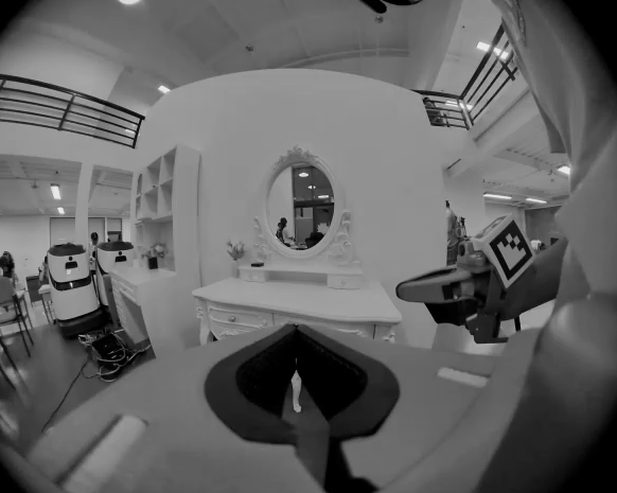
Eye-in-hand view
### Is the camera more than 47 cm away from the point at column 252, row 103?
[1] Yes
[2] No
1

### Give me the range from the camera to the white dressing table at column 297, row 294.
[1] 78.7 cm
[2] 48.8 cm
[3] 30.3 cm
1

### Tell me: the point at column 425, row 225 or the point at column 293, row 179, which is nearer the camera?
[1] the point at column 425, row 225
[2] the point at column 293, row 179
1

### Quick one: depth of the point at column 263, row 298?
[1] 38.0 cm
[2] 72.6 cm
2

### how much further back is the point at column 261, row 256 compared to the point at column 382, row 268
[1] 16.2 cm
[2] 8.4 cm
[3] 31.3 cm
1

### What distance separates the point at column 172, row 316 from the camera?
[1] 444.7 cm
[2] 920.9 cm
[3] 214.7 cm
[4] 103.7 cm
4

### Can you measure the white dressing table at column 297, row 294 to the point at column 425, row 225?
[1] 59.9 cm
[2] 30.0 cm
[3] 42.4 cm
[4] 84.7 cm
4

